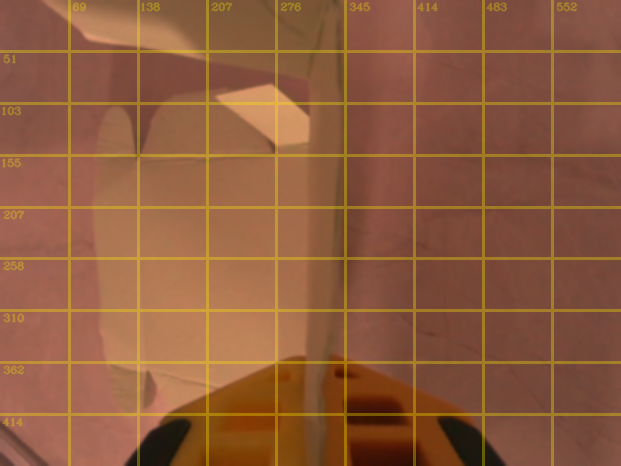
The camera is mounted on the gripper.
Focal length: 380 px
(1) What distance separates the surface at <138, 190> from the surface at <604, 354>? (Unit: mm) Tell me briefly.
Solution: About 292 millimeters.
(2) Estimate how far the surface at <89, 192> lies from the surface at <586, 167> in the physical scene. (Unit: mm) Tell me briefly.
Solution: Around 333 millimeters, point to point.
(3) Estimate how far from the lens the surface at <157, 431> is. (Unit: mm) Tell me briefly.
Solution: About 61 millimeters.
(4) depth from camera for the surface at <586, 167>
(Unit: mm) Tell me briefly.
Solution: Depth: 223 millimeters.
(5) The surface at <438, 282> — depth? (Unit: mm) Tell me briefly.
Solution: Close to 235 millimeters.
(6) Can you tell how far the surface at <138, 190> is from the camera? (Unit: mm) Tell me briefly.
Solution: 236 millimeters or so.
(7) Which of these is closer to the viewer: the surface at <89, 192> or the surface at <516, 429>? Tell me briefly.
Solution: The surface at <516, 429>.
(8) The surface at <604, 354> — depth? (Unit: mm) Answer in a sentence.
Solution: I'd estimate 216 millimeters.
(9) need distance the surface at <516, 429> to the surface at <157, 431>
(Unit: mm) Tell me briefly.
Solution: 234 millimeters
